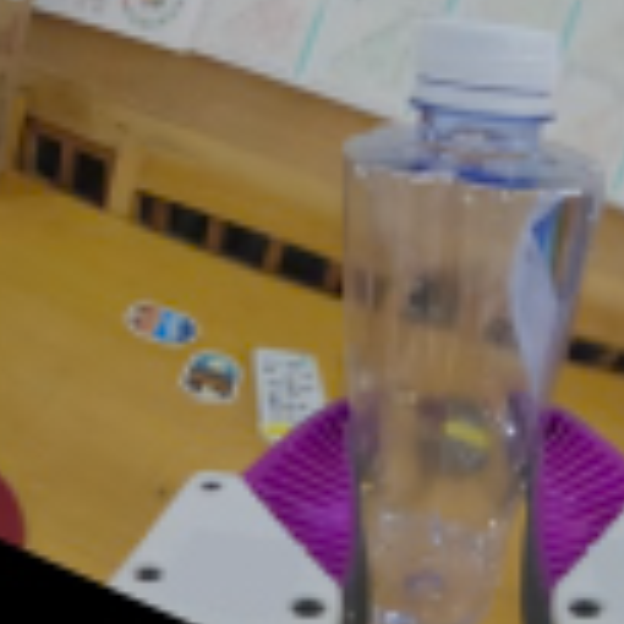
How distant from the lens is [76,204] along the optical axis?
56.9 centimetres

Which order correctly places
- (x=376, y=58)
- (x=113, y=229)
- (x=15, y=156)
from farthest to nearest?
(x=15, y=156) > (x=113, y=229) > (x=376, y=58)

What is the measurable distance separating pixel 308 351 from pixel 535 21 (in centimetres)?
39.3

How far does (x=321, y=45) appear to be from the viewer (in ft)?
1.611

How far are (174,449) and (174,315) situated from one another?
156 millimetres

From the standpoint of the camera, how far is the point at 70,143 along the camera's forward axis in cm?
62.0

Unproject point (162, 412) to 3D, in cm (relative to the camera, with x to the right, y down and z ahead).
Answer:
(-10.7, 7.3, 36.1)

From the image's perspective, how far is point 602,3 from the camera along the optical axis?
420 millimetres

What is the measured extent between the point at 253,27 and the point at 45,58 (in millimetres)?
296

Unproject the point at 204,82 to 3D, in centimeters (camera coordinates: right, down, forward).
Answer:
(-12.8, -24.2, 54.6)

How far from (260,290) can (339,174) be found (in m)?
0.159

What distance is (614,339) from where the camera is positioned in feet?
1.973

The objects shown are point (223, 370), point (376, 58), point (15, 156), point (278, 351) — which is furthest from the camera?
point (15, 156)

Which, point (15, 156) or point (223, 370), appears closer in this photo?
point (223, 370)

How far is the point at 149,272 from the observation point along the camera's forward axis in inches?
20.06

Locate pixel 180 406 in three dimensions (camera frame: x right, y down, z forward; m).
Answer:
(-0.096, 0.070, 0.373)

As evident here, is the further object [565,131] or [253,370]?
[565,131]

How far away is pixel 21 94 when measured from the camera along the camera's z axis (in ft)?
1.918

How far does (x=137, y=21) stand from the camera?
499 millimetres

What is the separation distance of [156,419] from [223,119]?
0.351m

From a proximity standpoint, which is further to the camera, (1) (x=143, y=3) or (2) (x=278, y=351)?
(1) (x=143, y=3)

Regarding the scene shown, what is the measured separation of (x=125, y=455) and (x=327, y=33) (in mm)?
424

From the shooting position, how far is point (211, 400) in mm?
389
